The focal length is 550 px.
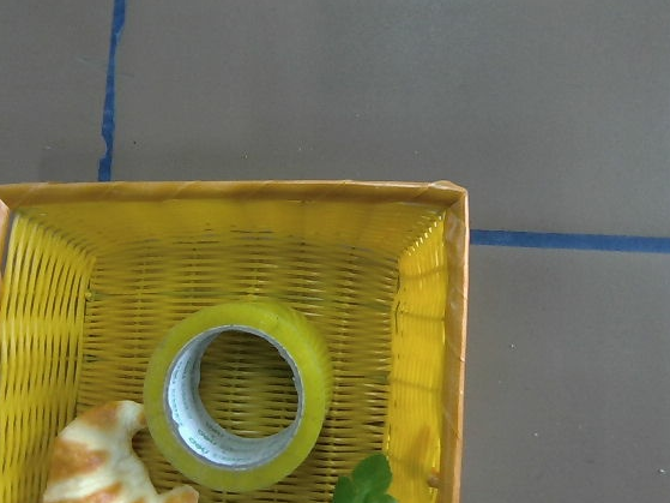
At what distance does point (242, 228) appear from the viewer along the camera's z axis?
36.4 cm

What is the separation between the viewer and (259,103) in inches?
15.41

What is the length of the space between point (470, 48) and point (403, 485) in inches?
11.25

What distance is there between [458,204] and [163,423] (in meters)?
0.210

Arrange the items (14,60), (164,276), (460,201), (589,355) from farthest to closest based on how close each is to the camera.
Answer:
(14,60) → (164,276) → (589,355) → (460,201)

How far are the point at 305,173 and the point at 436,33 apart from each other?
0.132 metres

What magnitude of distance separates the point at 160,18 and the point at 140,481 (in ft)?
1.049

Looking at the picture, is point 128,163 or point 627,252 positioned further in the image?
point 128,163

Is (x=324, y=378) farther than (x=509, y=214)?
No

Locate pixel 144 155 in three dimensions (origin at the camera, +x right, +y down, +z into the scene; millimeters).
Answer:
(-137, -69, 399)

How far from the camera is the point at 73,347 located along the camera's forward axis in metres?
0.378

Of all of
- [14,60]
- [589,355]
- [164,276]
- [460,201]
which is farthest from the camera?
[14,60]

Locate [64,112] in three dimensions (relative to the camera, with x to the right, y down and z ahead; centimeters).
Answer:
(-20.0, -10.3, 40.9)

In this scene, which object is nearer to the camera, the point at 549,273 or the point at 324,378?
the point at 324,378

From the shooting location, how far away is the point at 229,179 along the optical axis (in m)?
0.391

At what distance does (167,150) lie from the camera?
398mm

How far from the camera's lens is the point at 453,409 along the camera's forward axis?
299 millimetres

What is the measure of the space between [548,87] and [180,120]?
0.839 feet

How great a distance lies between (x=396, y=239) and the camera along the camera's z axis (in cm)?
34.9

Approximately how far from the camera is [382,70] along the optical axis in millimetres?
382

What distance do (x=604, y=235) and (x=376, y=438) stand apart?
0.197 meters

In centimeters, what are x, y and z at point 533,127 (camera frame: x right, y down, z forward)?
(13.2, -8.2, 36.8)

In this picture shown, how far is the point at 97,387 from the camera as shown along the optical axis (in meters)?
0.382
